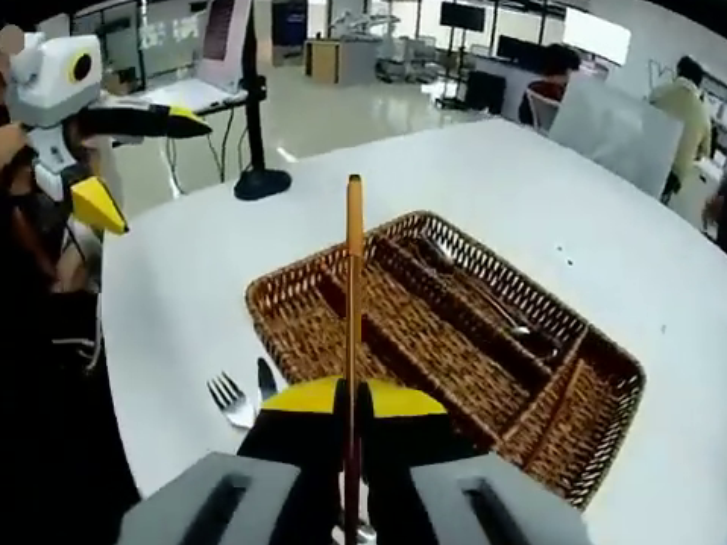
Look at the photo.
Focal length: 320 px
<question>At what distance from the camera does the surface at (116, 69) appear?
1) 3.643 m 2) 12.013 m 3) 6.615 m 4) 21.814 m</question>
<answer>1</answer>
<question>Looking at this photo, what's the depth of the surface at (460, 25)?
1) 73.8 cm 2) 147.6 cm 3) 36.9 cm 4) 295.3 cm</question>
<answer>4</answer>
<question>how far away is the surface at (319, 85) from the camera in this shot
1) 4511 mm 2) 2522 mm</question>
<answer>1</answer>
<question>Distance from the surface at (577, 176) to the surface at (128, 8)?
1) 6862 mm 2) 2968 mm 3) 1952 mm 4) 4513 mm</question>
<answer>1</answer>
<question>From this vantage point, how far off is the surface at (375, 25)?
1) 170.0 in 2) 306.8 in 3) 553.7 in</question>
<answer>1</answer>
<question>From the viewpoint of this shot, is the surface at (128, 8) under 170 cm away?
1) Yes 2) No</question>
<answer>2</answer>
